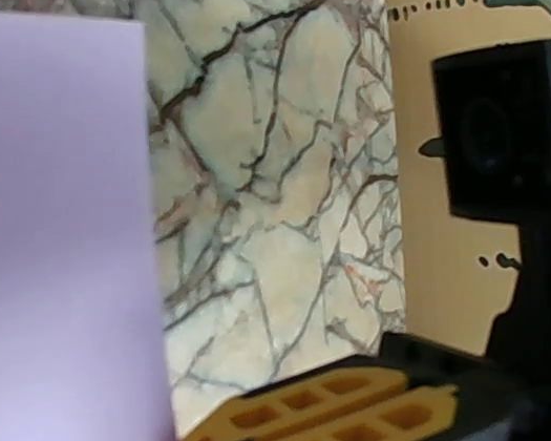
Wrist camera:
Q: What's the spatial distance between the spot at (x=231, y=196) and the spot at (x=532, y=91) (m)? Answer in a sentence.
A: The direct distance between the spot at (x=231, y=196) and the spot at (x=532, y=91) works out to 0.172 m.
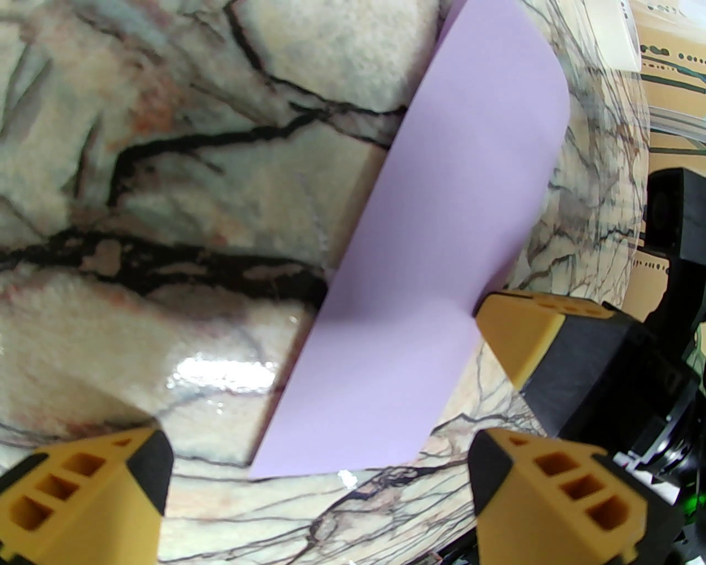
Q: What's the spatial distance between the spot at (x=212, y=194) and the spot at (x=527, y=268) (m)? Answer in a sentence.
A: The direct distance between the spot at (x=212, y=194) and the spot at (x=527, y=268) works out to 0.167 m.
